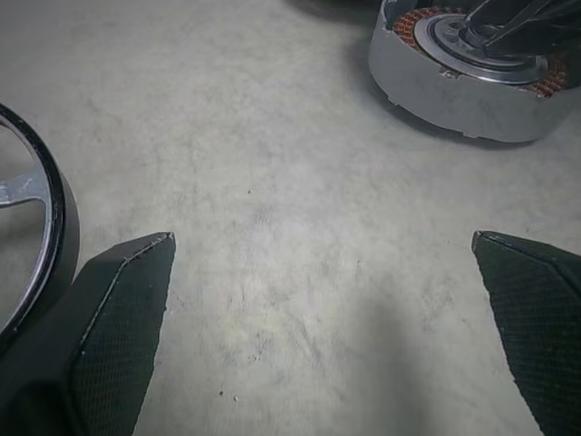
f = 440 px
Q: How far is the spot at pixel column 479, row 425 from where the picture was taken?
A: around 92 millimetres
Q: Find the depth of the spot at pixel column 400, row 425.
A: around 91 millimetres
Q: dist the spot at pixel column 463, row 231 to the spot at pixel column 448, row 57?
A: around 66 millimetres
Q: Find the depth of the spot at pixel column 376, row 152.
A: around 145 millimetres
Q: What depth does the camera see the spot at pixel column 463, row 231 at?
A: around 127 millimetres
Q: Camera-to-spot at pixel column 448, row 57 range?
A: around 154 millimetres
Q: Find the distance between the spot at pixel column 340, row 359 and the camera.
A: around 99 millimetres
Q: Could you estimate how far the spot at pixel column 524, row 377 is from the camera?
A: around 82 millimetres
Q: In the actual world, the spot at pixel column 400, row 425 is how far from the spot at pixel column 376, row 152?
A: around 84 millimetres
